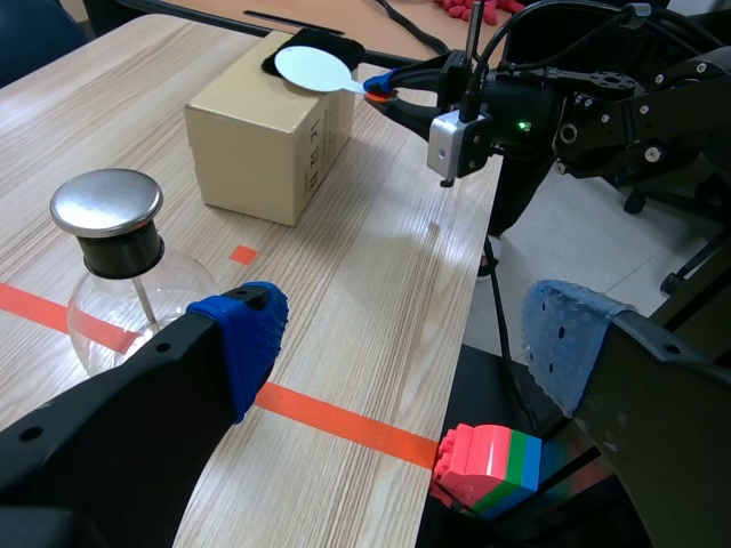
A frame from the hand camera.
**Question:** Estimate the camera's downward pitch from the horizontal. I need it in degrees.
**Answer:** ~49°.

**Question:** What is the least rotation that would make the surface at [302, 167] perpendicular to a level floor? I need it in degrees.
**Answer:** ~0°.

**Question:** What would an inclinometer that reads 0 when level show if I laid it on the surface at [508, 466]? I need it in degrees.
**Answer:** ~9°.

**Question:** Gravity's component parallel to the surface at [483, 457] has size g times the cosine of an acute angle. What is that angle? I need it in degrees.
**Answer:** ~46°.

